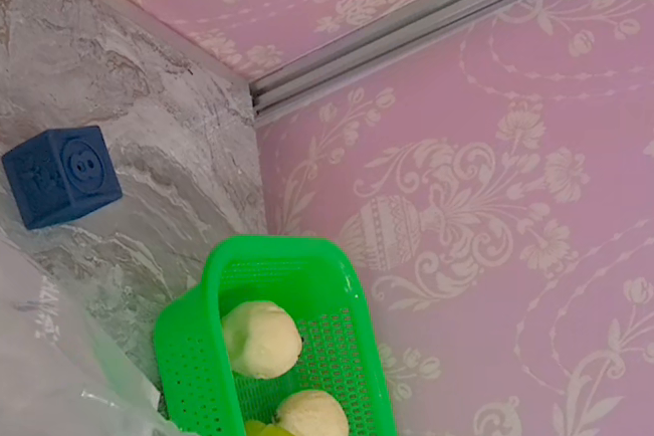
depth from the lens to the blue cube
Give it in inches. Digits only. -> 18.3
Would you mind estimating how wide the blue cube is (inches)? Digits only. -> 2.9
